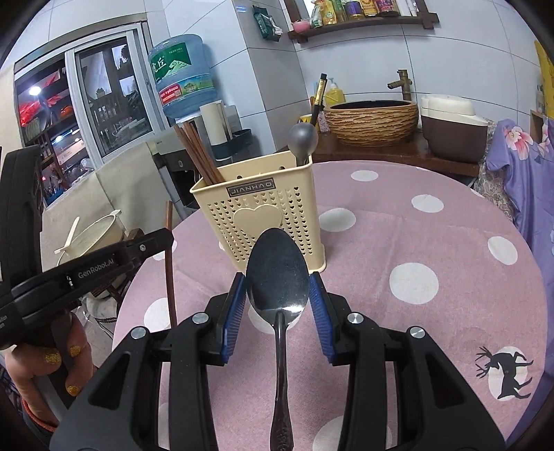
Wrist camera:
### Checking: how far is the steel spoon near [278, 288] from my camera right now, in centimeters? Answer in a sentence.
Looking through the camera, the steel spoon near [278, 288] is about 11.3 cm away.

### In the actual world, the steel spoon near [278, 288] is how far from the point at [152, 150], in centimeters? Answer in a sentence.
The real-world distance between the steel spoon near [278, 288] and the point at [152, 150] is approximately 107.6 cm.

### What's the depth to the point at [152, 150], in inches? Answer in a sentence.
The point at [152, 150] sits 35.1 in from the camera.

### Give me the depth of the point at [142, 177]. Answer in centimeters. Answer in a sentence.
The point at [142, 177] appears at a camera distance of 87.6 cm.

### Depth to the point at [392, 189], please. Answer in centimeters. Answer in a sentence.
Looking through the camera, the point at [392, 189] is about 41.2 cm away.

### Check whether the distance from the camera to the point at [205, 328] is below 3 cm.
no

